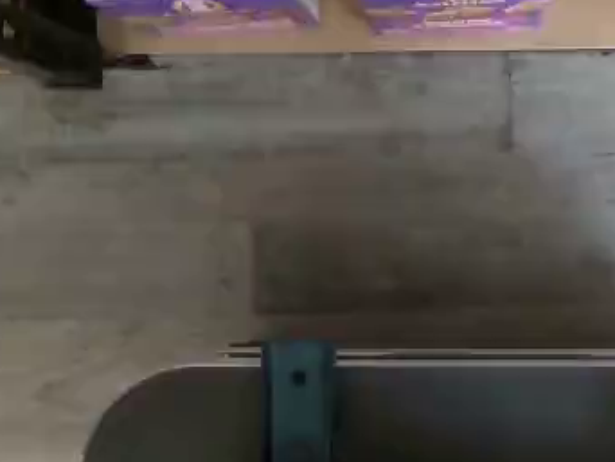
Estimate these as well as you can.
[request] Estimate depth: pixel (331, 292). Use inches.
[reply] 40.4 inches
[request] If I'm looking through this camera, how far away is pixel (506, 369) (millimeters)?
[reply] 675 millimeters
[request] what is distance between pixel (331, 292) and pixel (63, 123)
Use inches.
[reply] 11.8 inches
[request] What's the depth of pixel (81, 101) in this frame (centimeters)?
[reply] 105.3 centimeters
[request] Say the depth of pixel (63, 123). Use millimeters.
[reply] 1056 millimeters
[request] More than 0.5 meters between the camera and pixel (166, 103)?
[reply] yes
